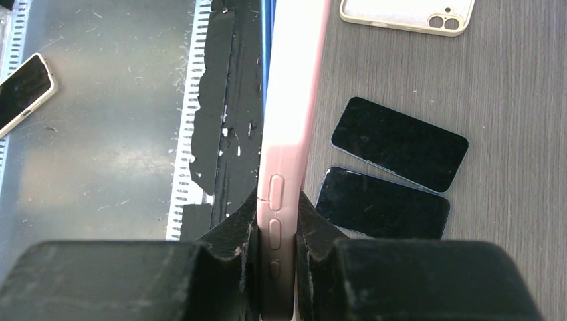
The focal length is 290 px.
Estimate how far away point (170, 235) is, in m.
0.41
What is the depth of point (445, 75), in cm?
34.1
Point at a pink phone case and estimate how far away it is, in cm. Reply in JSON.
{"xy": [301, 15], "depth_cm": 6.8}
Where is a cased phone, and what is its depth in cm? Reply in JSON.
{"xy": [28, 87], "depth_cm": 48.3}
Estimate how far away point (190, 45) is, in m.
0.43
